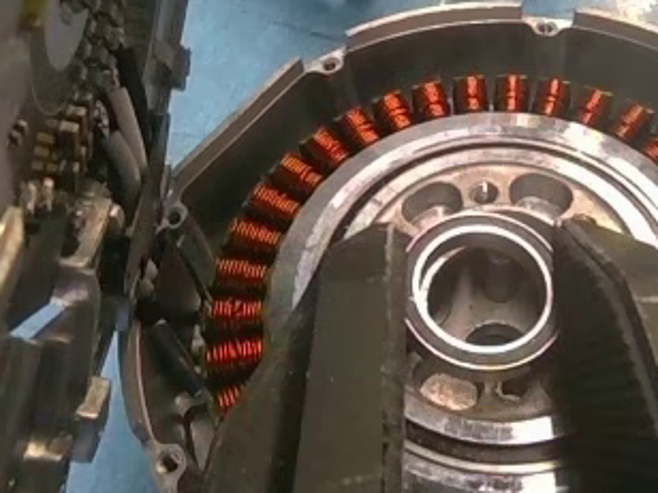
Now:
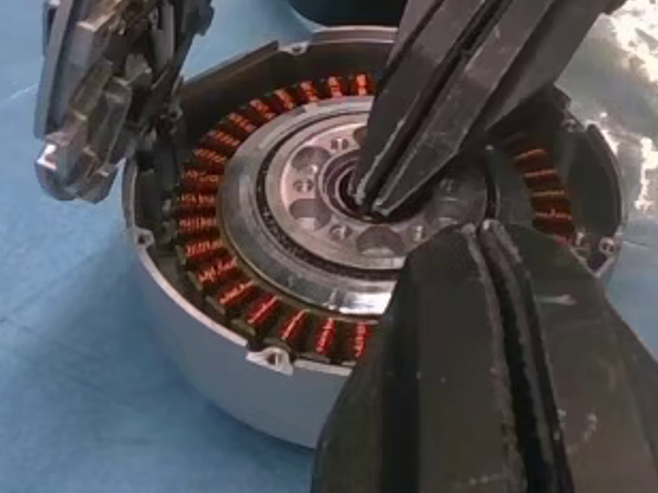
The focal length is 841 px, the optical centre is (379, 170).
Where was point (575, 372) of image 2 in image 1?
on the gripper
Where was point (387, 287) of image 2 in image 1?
[552, 471]
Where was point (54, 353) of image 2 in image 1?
out of view
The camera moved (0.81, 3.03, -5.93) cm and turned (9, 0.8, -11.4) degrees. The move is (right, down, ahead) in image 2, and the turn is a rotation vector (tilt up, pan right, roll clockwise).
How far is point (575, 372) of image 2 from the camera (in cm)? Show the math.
In image 1: it moves with the camera, so can't triangulate
Depth ≈ 6.9 cm
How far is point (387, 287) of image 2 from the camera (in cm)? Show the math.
In image 1: (552, 471)
Lens distortion: small
With the camera's turn undone = (552, 471) rotated by (-9, -0.8, 11.4) degrees = (471, 659)
Shift in y = 659 - 287 = 372 px
Pixels from centre = 659 - 170 = 489 px
Depth = (focal length · move down - pixels from centre · move ahead) / shift = (841 · 3.03 - 489 · (-5.93)) / 372 = (2548.23 - (-2899.77)) / 372 = 5448 / 372 = 14.6 cm
